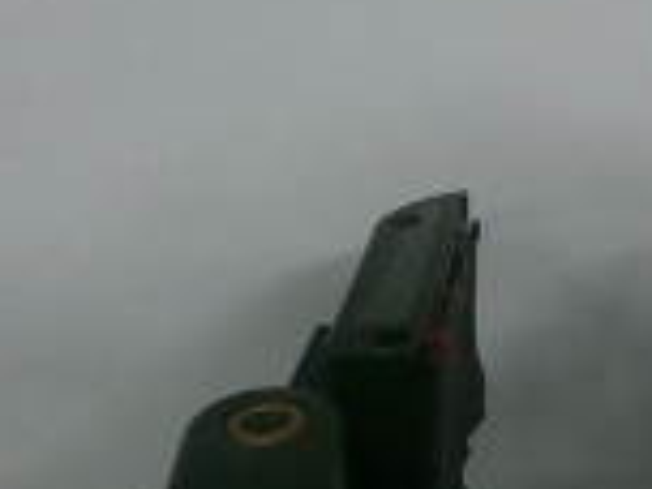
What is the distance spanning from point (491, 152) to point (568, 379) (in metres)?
0.04

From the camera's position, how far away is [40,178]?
0.14 metres

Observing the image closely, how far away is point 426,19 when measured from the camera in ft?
0.47

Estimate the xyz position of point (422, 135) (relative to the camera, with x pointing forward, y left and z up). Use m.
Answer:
(0.134, -0.014, 0.016)

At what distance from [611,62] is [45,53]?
85 mm

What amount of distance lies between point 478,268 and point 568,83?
0.03 metres

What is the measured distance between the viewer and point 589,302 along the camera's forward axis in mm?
119

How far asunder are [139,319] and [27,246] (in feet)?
0.06

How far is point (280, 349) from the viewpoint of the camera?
0.12 m

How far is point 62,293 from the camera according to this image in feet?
0.43

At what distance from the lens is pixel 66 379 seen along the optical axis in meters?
0.13

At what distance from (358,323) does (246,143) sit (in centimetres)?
6.8

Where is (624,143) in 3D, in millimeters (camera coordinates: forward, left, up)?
(129, -43, 15)

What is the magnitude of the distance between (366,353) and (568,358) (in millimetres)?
54

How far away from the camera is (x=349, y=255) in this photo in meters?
0.13

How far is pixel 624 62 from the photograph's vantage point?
13.5 cm

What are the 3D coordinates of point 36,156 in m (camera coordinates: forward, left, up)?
(0.142, 0.039, 0.012)

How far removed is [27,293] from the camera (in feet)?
0.43

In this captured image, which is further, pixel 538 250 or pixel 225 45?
pixel 225 45
